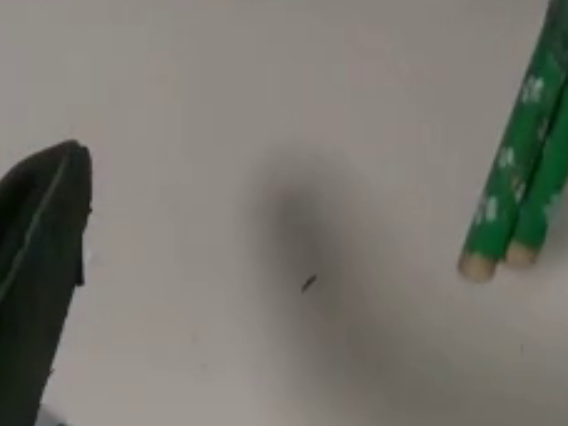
(1) Find the distance between the spot at pixel (506,322) and the camera.
[a] 7.2 in [b] 3.5 in
Solution: [a]
(2) Using depth, how far is the spot at pixel (21,213) from the spot at pixel (511,404)?
[a] 7.3 in [b] 4.8 in
Solution: [b]
(3) Along the viewing direction, how far away is the spot at pixel (21,213)?
[a] 4.1 in [b] 0.7 in [c] 2.3 in [d] 1.3 in
Solution: [a]
(4) Checking: how far is the spot at pixel (290,28) from my camera right now?
[a] 11.7 in [b] 7.7 in
Solution: [b]
(5) Now find how far the spot at pixel (290,28) is from the spot at pixel (409,198).
[a] 0.2 in [b] 0.5 in [c] 2.0 in [d] 0.9 in
Solution: [c]
